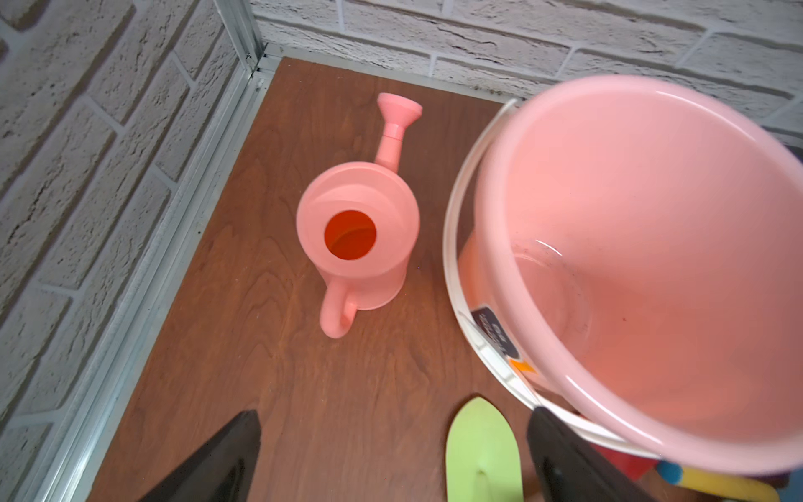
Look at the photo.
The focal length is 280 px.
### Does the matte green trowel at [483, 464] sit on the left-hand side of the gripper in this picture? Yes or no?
No

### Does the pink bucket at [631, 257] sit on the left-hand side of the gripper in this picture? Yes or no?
No

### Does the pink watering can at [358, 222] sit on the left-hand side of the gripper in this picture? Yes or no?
Yes

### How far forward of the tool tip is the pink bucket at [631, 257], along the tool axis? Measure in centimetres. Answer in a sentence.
Ignoring sideways offset, the pink bucket at [631, 257] is ahead of the fingertips along the gripper's pointing direction by 16.2 centimetres.

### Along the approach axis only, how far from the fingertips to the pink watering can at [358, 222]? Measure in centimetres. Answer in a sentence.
Along the gripper's pointing direction, the pink watering can at [358, 222] lies ahead of the fingertips by 16.2 centimetres.

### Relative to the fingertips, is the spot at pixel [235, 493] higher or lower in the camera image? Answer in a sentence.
The spot at pixel [235, 493] is lower in the camera image.

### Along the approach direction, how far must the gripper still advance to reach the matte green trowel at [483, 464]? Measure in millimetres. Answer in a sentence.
Counting only the direction the gripper points, the matte green trowel at [483, 464] is ahead of the jaw tips by 99 millimetres.

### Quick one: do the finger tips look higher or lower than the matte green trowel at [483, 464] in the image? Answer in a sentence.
In the image, the finger tips appear higher than the matte green trowel at [483, 464].

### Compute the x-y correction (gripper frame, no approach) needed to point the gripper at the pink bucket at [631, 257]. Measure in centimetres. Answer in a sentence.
Aligning the claw with the pink bucket at [631, 257] in the tool frame takes 21.1 centimetres right and 2.4 centimetres down.

